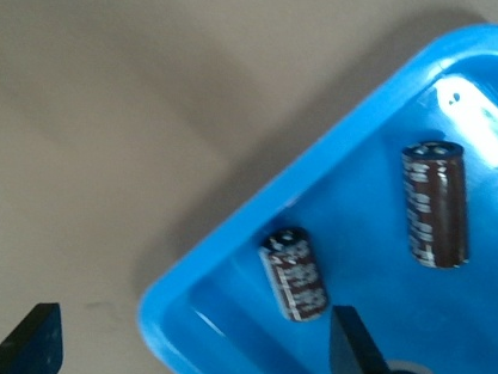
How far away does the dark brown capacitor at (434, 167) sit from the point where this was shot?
22.3 cm
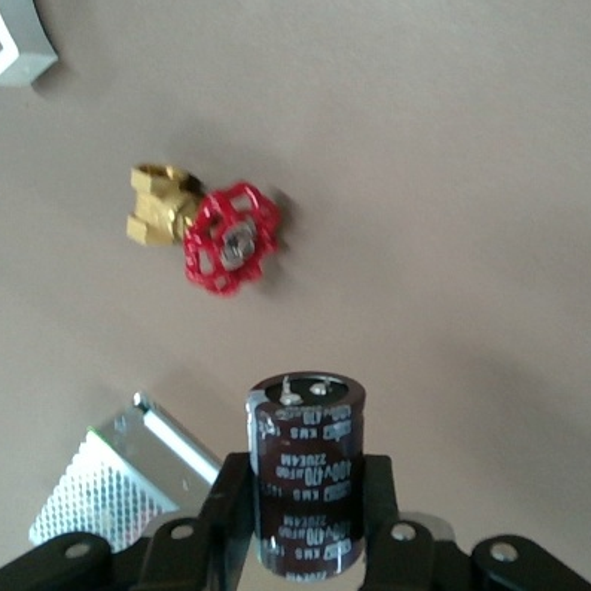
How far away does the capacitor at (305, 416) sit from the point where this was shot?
13.5 cm
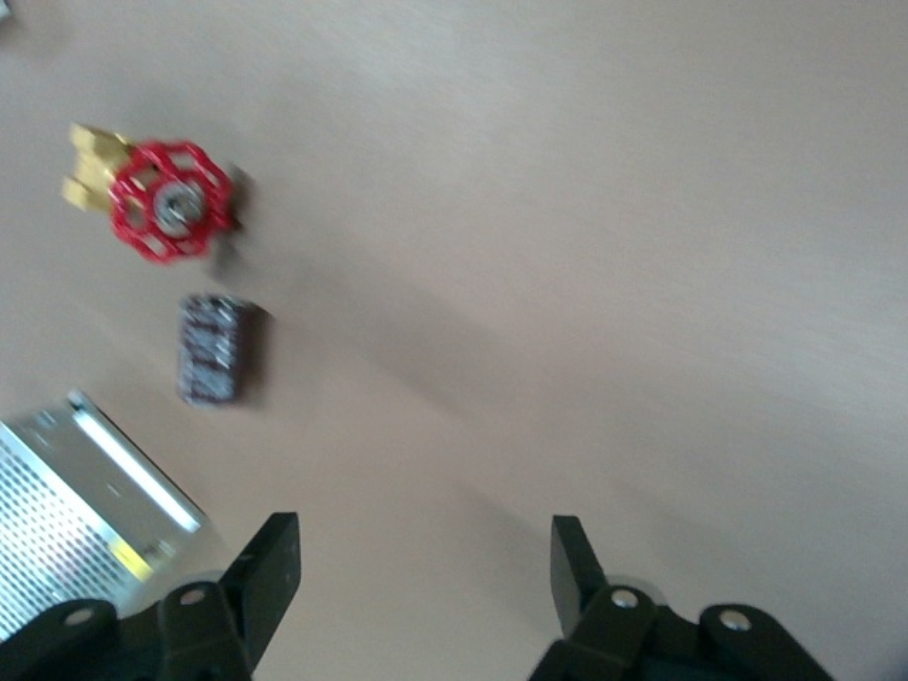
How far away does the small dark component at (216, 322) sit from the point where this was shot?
24.2 cm
